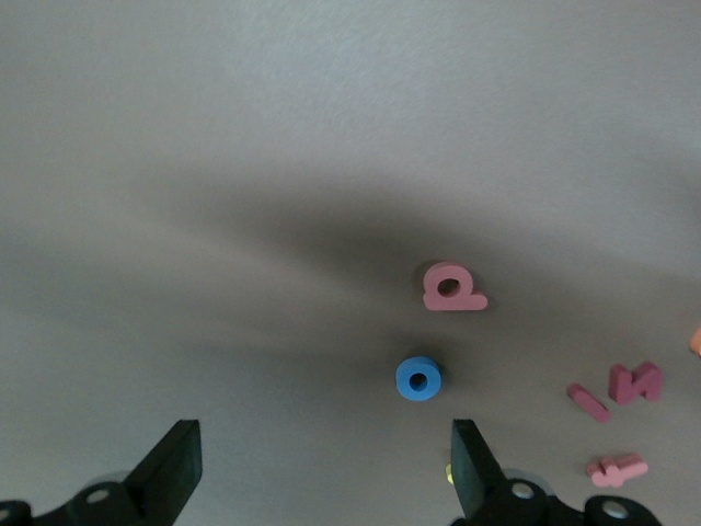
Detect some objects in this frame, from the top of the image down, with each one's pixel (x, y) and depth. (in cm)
pink foam letter: [463, 297], 21.7 cm
blue foam ring: [418, 378], 24.0 cm
pink foam letter: [625, 386], 23.2 cm
pink foam letter: [577, 392], 23.7 cm

